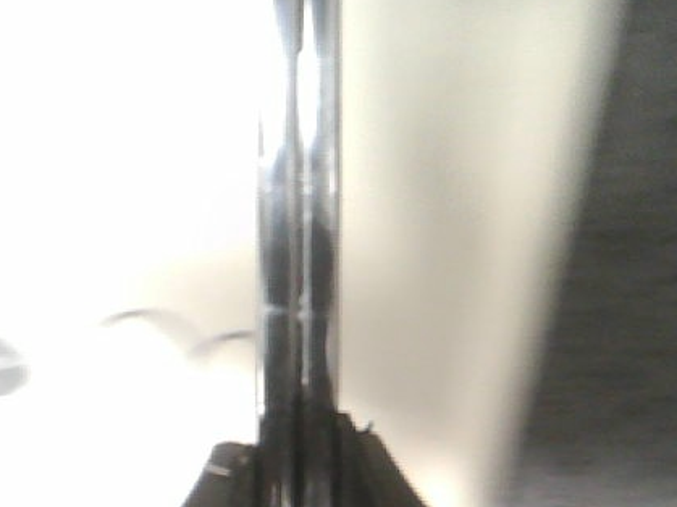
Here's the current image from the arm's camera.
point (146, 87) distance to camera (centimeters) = 15.3
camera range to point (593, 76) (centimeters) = 15.0
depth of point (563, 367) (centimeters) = 16.2
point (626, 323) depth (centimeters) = 16.0
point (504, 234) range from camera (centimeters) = 15.5
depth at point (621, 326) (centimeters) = 16.0
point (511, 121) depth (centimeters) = 15.1
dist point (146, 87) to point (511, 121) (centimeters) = 6.9
